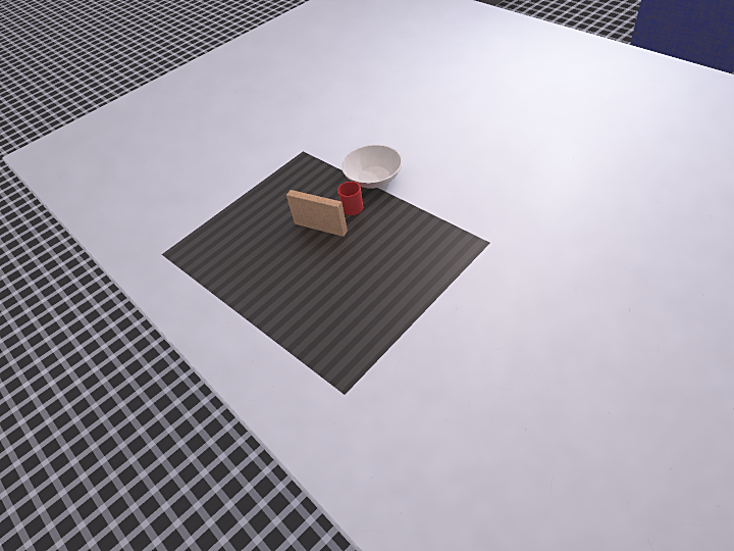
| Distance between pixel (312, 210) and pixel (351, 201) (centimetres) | 7.1 cm |
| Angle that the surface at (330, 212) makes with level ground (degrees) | 90° |
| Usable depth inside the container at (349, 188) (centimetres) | 4.3 cm |
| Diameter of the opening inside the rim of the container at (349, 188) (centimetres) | 3.7 cm |
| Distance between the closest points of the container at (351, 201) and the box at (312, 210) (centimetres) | 3.6 cm |
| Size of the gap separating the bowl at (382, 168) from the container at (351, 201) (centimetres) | 1.2 cm |
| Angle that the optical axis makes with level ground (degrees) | 49° |
